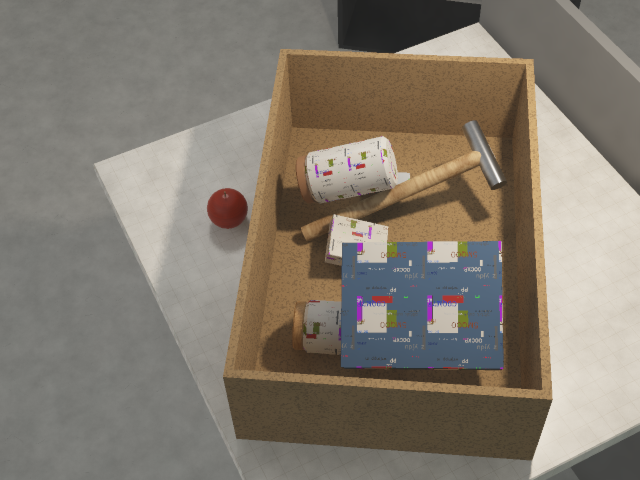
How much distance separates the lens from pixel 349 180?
4.772 feet

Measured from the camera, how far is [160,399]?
7.881ft

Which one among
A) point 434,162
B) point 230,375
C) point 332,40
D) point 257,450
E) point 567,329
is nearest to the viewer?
point 230,375

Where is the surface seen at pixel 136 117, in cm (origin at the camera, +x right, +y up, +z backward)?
(-56.5, 37.7, -300.0)

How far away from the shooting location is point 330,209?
1.571 metres

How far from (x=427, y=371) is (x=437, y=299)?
148 mm

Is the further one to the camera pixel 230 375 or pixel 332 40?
pixel 332 40

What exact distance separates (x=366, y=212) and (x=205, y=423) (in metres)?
1.041

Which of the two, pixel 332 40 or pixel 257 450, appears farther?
pixel 332 40

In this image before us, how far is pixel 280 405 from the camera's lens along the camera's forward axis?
1243 mm

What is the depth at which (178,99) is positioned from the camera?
304.3cm

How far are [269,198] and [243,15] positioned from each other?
197.2 centimetres

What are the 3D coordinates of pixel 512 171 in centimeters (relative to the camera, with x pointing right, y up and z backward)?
(31.8, 11.3, -160.9)

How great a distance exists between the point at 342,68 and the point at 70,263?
135.7 cm

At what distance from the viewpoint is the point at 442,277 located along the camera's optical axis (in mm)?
1288

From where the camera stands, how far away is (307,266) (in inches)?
59.18

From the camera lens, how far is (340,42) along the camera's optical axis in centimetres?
314.5

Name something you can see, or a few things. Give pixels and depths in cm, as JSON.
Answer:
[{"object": "hammer", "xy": [422, 182], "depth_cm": 149.6}]
